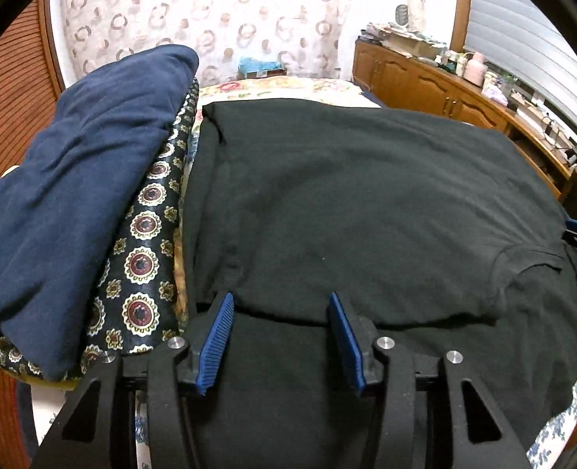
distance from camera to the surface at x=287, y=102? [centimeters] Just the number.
23.3

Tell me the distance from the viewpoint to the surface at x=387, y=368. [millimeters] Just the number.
63

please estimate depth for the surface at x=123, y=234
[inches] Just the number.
3.6

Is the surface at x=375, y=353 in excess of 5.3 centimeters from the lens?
yes

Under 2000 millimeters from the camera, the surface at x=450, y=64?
yes

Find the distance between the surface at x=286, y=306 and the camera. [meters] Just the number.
0.115

